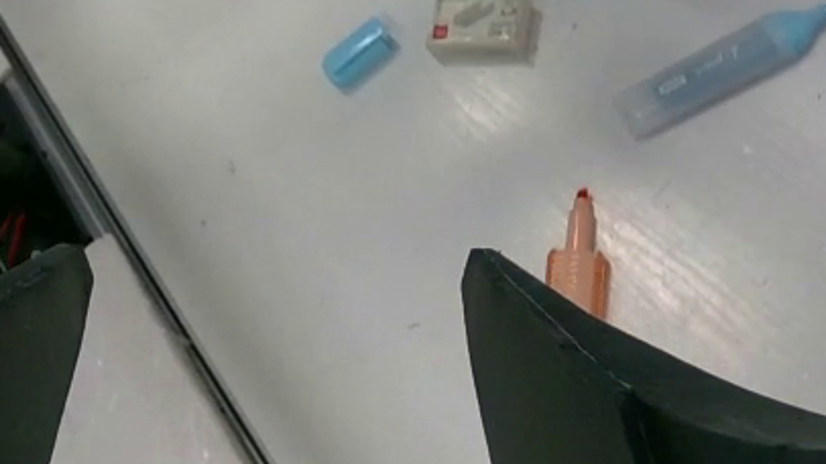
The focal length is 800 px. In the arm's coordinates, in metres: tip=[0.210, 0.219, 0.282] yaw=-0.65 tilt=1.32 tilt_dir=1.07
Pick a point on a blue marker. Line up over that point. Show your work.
Blue marker: at (776, 41)
Going straight down, the gripper lands at: (590, 406)
Gap right in the picture ~ 0.105 m
Gap up in the picture ~ 0.153 m
Picture right, in the arm's axes = (cos(yaw), sin(yaw)) = (cos(-0.65), sin(-0.65)) = (0.796, -0.605)
Picture up, in the arm's axes = (-sin(yaw), cos(yaw)) = (0.605, 0.796)
Move = gap right * picture right + gap up * picture up = 0.105 * (0.796, -0.605) + 0.153 * (0.605, 0.796) = (0.176, 0.058) m
Target = tip + move = (0.210, 0.219) + (0.176, 0.058) = (0.386, 0.277) m
Length of the move = sqrt(0.176**2 + 0.058**2) = 0.185 m
Lined up already (within 0.02 m)? 0.185 >= 0.02, so no
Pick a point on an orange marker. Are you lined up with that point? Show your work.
Orange marker: at (576, 265)
Going straight down, the gripper lands at: (590, 406)
Gap right in the picture ~ 0.003 m
Gap up in the picture ~ 0.062 m
Picture right, in the arm's axes = (cos(yaw), sin(yaw)) = (cos(-0.65), sin(-0.65)) = (0.796, -0.605)
Picture up, in the arm's axes = (-sin(yaw), cos(yaw)) = (0.605, 0.796)
Move = gap right * picture right + gap up * picture up = 0.003 * (0.796, -0.605) + 0.062 * (0.605, 0.796) = (0.040, 0.048) m
Target = tip + move = (0.210, 0.219) + (0.040, 0.048) = (0.250, 0.267) m
Length of the move = sqrt(0.040**2 + 0.048**2) = 0.062 m
Lined up (within 0.02 m)? 0.062 >= 0.02, so no
